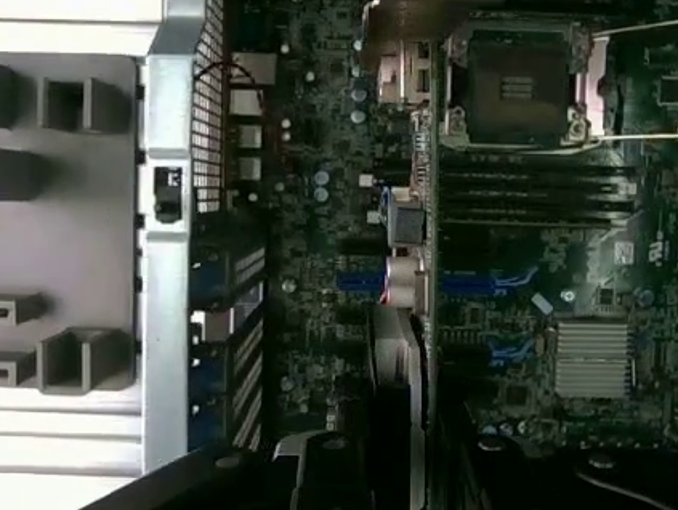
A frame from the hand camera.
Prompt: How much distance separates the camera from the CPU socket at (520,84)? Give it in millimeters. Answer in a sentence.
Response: The distance from the camera to the CPU socket at (520,84) is 355 mm.

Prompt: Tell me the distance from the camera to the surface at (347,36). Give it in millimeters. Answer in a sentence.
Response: The surface at (347,36) appears at a camera distance of 358 mm.

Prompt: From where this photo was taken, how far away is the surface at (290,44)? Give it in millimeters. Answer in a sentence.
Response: The camera's distance to the surface at (290,44) comes out to 361 mm.

